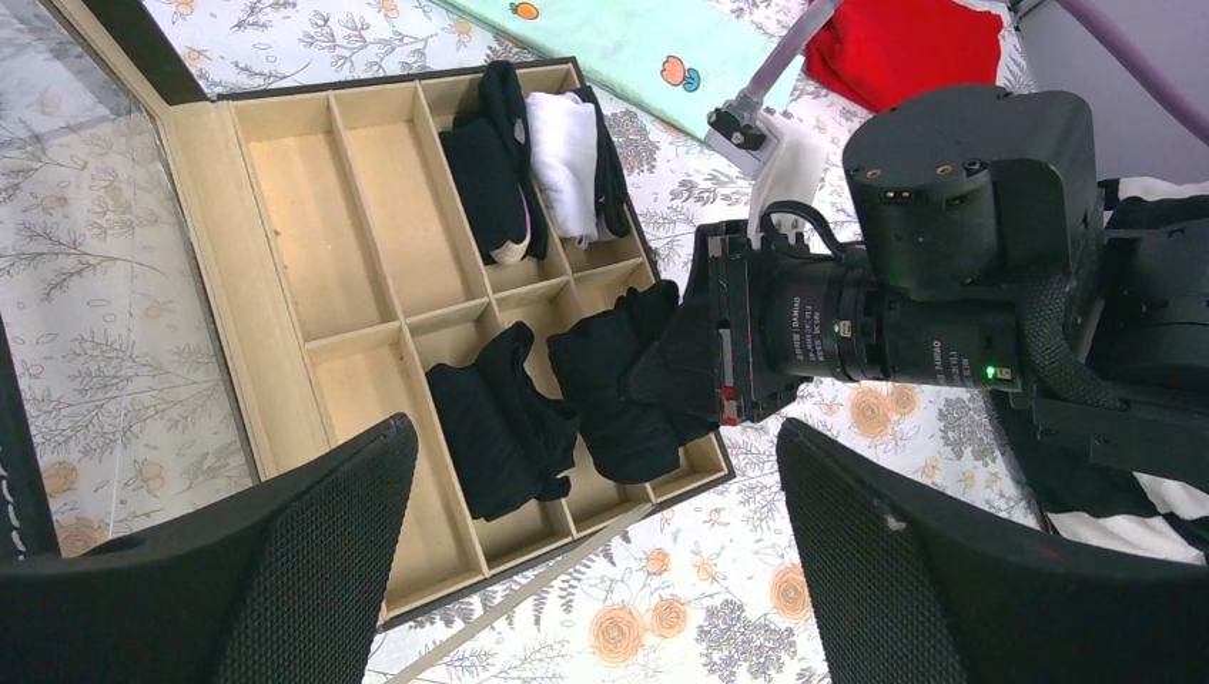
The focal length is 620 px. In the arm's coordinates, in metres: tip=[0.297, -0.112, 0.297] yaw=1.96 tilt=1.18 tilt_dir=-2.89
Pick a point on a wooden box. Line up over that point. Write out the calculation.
Wooden box: pixel (354, 295)
Where the gripper would land: (473, 484)
Offset right in the picture ≈ -0.081 m
Offset up in the picture ≈ 0.123 m
Picture right, in the arm's axes = (cos(yaw), sin(yaw)) = (cos(1.96), sin(1.96)) = (-0.379, 0.925)
Picture up, in the arm's axes = (-sin(yaw), cos(yaw)) = (-0.925, -0.379)
Move = offset right × picture right + offset up × picture up = -0.081 × (-0.379, 0.925) + 0.123 × (-0.925, -0.379) = (-0.083, -0.122) m
New position = tip + move = (0.297, -0.112) + (-0.083, -0.122) = (0.214, -0.234) m
Distance to move = √((-0.083)² + (-0.122)²) = 0.148 m
Already lined up (within 0.02 m)? 0.148 ≥ 0.02, so no
